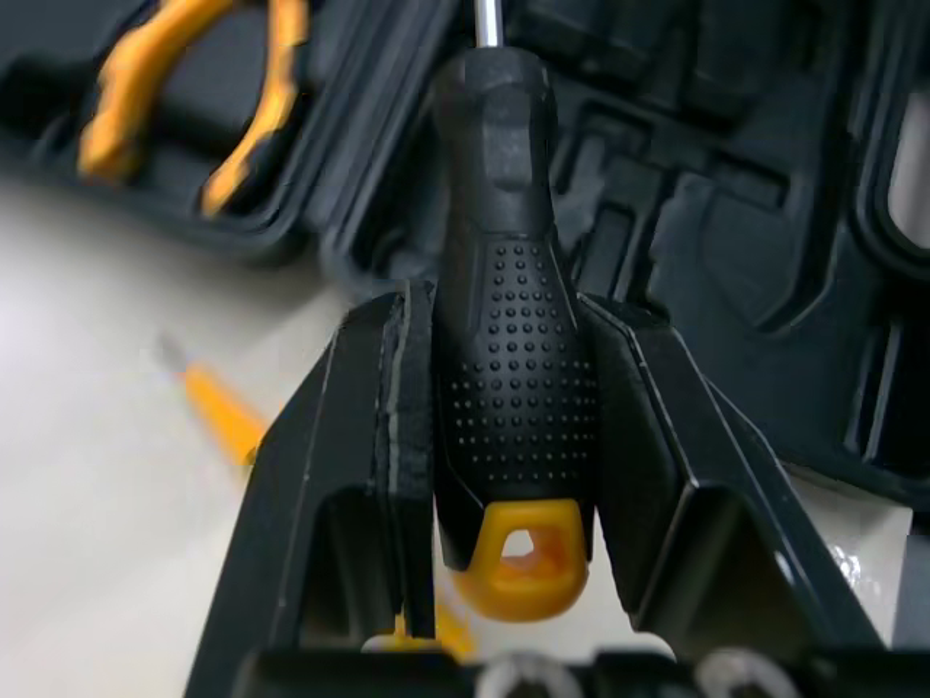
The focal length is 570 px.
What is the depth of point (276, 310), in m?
0.183
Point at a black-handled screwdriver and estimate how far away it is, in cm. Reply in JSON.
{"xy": [516, 378], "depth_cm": 7.2}
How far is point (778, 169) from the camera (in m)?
0.190
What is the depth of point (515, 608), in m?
0.070
